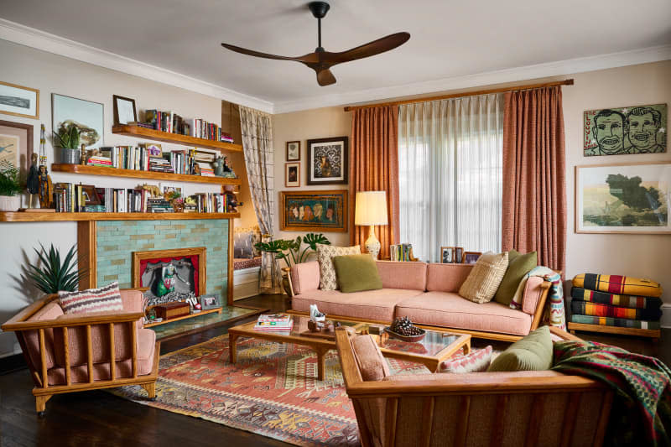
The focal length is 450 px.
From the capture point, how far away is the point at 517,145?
16.6 feet

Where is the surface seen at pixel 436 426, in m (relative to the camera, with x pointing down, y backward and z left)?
(0.65, -1.44, -0.32)

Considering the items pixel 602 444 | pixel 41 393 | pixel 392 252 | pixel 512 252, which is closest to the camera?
pixel 602 444

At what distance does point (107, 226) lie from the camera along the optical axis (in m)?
4.47

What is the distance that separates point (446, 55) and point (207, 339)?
378cm

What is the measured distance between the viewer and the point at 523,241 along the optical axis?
5008 millimetres

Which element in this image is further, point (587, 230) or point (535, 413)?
point (587, 230)

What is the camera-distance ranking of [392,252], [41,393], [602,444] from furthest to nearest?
1. [392,252]
2. [41,393]
3. [602,444]

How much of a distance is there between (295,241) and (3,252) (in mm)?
3663

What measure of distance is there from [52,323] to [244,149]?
13.3ft

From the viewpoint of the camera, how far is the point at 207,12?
364cm

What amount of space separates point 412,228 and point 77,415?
4127 millimetres

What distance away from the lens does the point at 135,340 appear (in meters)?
2.87

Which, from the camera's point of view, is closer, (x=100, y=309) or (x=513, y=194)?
(x=100, y=309)

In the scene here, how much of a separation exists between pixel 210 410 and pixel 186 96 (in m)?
3.95

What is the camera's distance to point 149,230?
4.91 metres

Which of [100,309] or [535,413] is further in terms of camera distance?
[100,309]

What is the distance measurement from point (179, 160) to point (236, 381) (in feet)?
9.51

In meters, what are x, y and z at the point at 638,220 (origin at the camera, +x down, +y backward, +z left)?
(-0.03, -4.63, -3.11)

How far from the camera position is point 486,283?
4.28m

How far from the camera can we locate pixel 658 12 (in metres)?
3.68

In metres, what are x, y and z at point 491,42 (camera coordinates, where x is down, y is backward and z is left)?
(-1.73, -4.31, -1.49)

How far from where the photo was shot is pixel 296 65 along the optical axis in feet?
16.4
